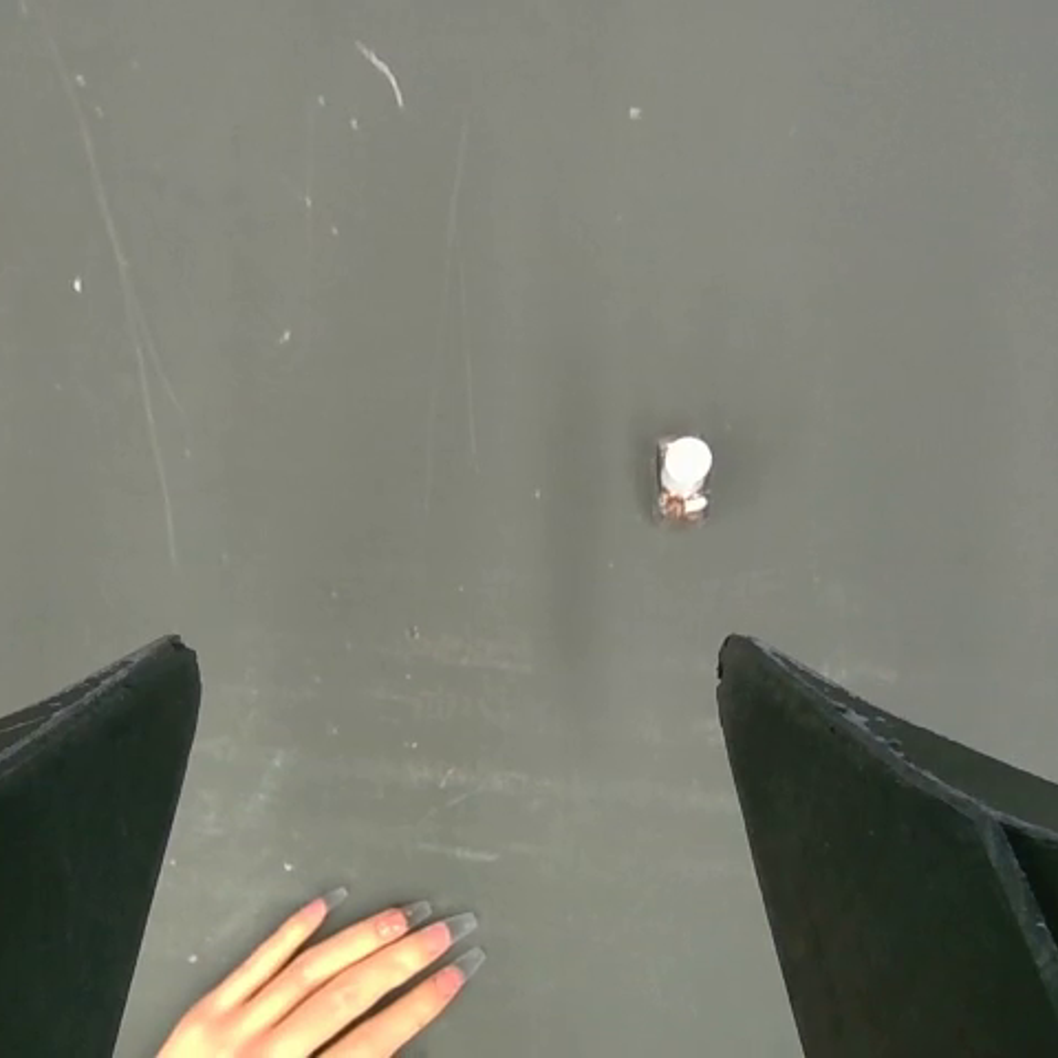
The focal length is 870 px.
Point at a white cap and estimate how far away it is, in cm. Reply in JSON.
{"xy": [688, 461], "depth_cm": 32.5}
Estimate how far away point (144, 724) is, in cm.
12.4
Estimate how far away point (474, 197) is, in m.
0.394
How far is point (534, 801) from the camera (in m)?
0.365
